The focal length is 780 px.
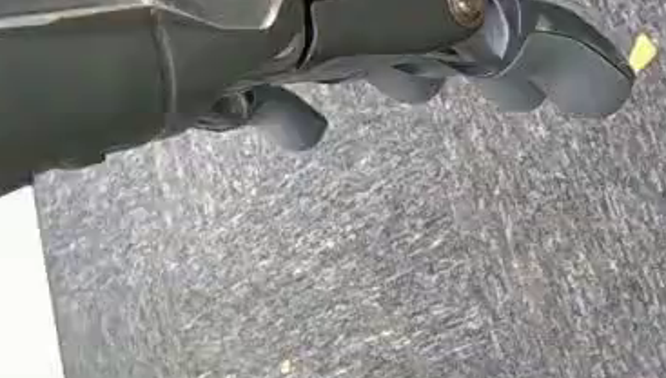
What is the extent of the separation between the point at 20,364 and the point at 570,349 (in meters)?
0.976

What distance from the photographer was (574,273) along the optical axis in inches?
27.63

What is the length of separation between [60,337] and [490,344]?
886mm

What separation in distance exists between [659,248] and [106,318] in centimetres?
91.5

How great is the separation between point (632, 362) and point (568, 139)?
8.51 inches

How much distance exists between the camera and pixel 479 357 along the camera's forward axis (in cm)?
76.6

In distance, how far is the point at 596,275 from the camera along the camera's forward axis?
687 mm

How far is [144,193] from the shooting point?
4.037 feet

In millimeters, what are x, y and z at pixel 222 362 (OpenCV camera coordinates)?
(-149, 238, 1063)

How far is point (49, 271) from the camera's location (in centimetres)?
141.8

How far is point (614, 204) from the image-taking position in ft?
2.239

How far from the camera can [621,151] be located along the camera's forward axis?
0.683 metres

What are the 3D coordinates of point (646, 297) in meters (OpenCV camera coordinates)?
(0.275, 0.094, 0.650)

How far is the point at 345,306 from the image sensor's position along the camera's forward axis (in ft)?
2.978

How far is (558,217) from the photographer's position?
72.2cm

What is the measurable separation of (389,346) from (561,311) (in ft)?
0.723

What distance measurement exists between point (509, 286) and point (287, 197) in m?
0.347

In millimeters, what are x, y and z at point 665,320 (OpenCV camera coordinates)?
(286, 112, 635)
